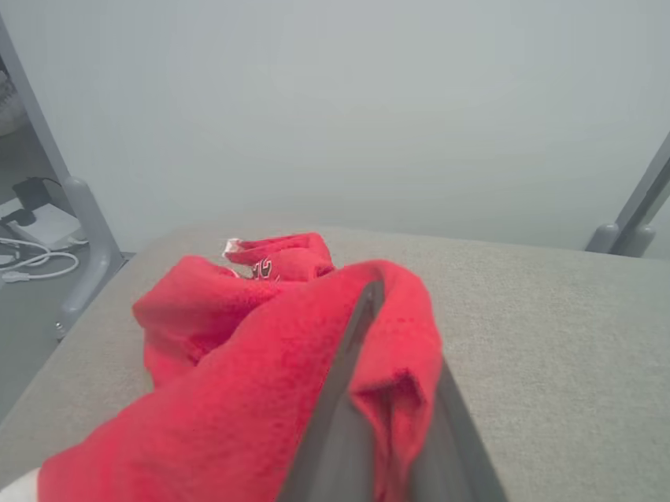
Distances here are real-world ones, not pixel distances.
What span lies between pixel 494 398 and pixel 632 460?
0.093 meters

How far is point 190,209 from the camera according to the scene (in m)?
0.737

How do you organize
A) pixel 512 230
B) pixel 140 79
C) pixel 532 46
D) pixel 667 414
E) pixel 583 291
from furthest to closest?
1. pixel 512 230
2. pixel 140 79
3. pixel 532 46
4. pixel 583 291
5. pixel 667 414

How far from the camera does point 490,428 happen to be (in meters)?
0.238

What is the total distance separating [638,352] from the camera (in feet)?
0.910

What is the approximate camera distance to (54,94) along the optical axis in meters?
0.627

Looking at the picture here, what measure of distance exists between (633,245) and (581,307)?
49.2 centimetres

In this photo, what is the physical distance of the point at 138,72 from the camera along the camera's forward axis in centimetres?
58.8

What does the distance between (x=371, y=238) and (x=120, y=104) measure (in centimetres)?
45.4

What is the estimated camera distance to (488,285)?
347 millimetres

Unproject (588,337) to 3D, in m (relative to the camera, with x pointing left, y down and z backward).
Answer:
(-0.210, 0.072, -0.291)

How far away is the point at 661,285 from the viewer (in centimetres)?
34.7

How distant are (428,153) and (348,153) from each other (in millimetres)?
127

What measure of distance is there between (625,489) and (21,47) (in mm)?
825

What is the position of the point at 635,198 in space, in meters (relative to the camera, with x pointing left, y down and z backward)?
(-0.525, -0.094, -0.607)

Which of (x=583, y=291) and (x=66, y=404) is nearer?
(x=66, y=404)

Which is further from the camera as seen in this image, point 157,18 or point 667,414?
point 157,18

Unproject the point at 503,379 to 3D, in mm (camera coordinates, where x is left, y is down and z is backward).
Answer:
(-123, 94, -265)

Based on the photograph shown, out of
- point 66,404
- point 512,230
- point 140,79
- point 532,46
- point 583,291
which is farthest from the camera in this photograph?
point 512,230

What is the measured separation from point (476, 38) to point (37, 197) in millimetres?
1101

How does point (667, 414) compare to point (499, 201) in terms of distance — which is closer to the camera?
point (667, 414)

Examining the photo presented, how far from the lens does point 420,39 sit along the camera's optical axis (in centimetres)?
50.6

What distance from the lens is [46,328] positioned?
81.2 centimetres
